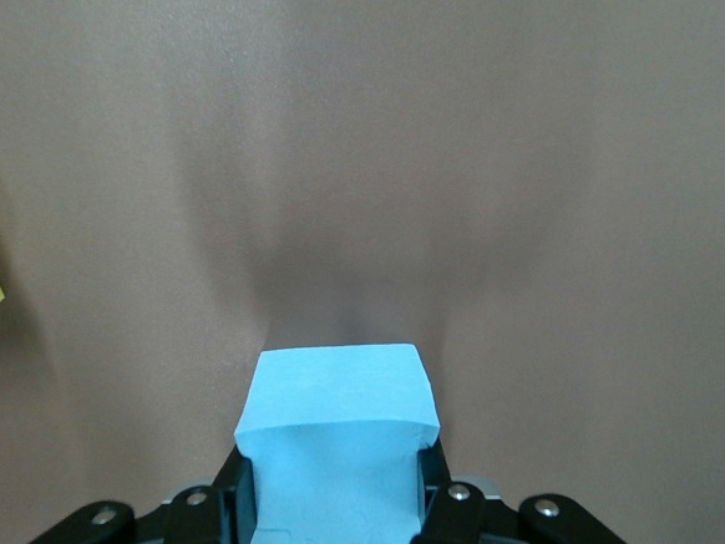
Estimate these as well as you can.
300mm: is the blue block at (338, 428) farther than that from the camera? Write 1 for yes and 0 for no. 0
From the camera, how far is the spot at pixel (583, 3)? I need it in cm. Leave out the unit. 16.2
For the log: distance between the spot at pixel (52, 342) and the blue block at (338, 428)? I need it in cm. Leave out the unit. 12.0
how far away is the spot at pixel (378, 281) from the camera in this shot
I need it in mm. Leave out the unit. 183
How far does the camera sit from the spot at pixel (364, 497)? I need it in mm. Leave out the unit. 133
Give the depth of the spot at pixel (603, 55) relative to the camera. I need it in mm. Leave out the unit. 166
